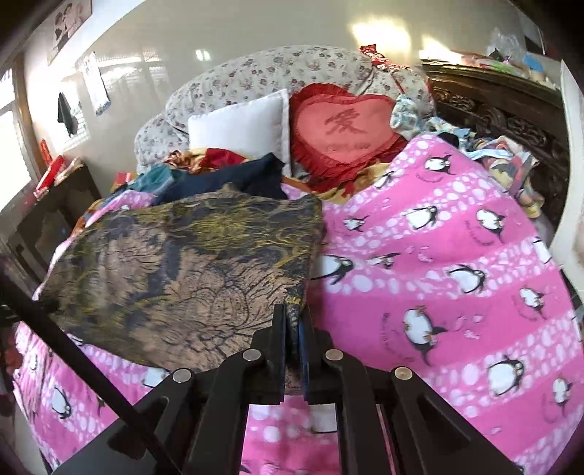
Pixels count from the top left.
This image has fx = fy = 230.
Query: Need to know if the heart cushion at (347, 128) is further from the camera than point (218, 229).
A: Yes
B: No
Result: A
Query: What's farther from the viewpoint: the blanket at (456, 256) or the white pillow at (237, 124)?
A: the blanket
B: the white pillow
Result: B
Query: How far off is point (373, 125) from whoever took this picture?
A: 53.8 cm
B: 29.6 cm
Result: A
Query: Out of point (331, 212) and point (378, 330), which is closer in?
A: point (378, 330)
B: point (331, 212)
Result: A
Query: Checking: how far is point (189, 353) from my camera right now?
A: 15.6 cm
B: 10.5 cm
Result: A
